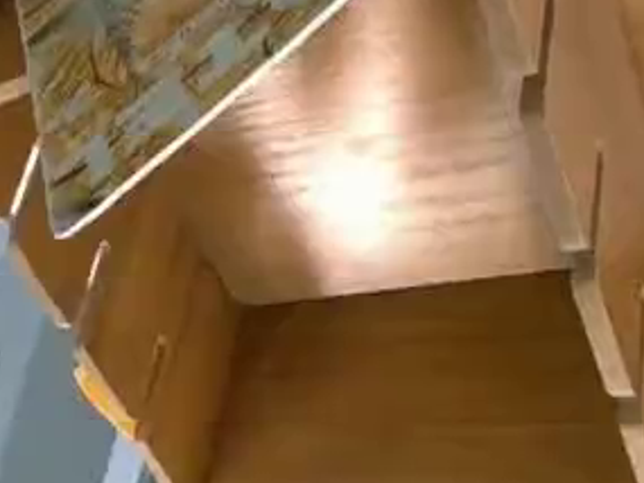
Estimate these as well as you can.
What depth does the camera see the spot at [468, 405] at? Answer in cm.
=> 20.4 cm, roughly.
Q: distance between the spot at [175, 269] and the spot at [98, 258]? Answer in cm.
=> 2.6 cm
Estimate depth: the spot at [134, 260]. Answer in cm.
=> It's about 20.3 cm away.
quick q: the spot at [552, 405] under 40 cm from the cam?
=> Yep
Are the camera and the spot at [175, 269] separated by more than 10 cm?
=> Yep
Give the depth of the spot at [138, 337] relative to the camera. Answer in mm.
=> The spot at [138, 337] sits about 202 mm away.
